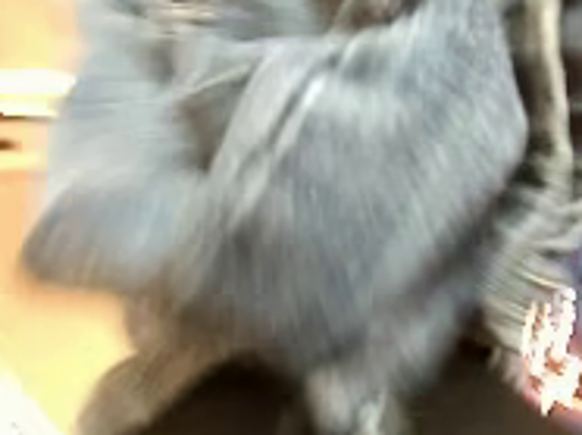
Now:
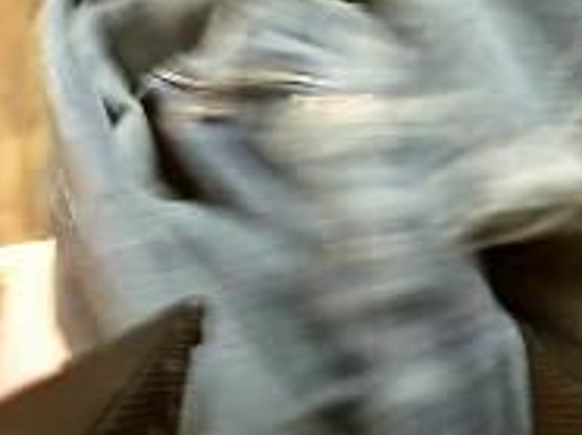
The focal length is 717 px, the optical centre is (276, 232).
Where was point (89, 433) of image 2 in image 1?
on the gripper
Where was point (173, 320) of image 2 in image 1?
on the gripper
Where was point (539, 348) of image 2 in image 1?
on the gripper
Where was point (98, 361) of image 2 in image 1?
on the gripper
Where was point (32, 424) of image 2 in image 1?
on the gripper
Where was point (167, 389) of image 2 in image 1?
on the gripper
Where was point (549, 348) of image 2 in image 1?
on the gripper
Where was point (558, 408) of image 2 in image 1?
on the gripper
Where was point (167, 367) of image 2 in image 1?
on the gripper
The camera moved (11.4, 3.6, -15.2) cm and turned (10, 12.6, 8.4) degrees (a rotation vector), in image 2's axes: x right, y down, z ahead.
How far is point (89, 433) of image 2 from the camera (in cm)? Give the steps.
Same point in image 1: it moves with the camera, so can't triangulate
Depth by eye ≈ 11.1 cm
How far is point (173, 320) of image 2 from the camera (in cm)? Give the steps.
Same point in image 1: it moves with the camera, so can't triangulate
Depth by eye ≈ 14.9 cm
